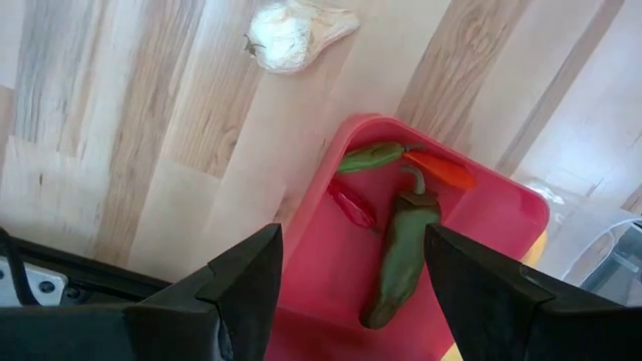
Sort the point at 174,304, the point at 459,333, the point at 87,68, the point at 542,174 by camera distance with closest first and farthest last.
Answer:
the point at 174,304, the point at 459,333, the point at 87,68, the point at 542,174

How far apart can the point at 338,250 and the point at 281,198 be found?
0.061 metres

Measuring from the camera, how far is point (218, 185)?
0.749ft

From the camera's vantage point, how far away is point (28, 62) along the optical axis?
19.0 cm

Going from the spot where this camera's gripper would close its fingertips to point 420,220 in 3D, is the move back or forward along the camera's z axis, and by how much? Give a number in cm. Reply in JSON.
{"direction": "forward", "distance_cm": 10.0}

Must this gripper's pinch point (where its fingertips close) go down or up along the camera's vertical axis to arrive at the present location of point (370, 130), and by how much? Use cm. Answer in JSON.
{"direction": "up", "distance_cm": 5.5}

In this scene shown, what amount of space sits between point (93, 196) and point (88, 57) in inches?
3.61

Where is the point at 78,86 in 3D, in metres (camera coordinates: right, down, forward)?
(-0.151, -0.060, 0.197)

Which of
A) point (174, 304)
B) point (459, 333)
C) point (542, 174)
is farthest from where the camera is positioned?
point (542, 174)

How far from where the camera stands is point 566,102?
0.226 meters

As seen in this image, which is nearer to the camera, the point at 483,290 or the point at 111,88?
the point at 483,290

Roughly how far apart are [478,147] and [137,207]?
0.247 metres

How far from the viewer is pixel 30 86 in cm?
19.5

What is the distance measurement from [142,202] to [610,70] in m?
0.336

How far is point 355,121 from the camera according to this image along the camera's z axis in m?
0.203

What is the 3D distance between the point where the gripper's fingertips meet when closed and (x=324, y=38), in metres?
0.121

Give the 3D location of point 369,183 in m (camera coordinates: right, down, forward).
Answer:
(0.033, -0.001, 0.234)

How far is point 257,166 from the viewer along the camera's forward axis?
225mm

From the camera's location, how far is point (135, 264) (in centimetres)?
24.6

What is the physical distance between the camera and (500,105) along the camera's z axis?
0.731 feet

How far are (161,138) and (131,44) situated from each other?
5.8 cm

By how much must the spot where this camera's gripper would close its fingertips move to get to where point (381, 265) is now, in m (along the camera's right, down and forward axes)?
(0.030, 0.038, 0.120)

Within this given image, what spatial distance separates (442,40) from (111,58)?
0.204 m

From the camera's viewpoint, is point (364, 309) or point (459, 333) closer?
point (459, 333)

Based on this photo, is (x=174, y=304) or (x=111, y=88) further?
(x=111, y=88)

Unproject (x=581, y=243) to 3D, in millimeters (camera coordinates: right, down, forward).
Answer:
(216, 50, 270)

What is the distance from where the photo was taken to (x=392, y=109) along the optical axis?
218mm
